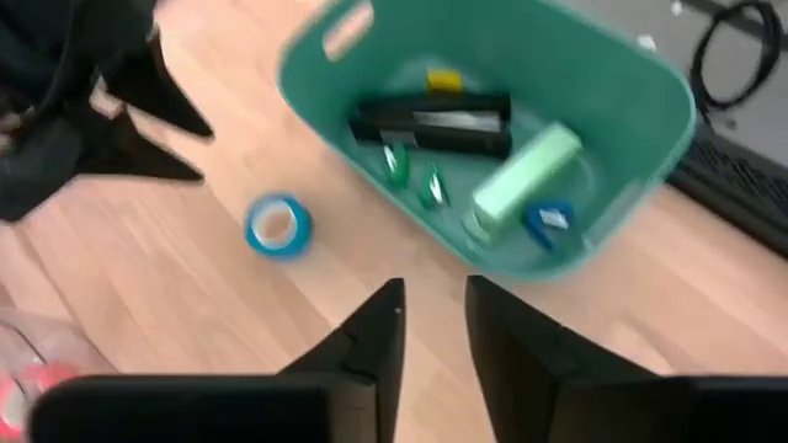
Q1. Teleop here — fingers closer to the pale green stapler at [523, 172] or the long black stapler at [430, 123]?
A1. pale green stapler

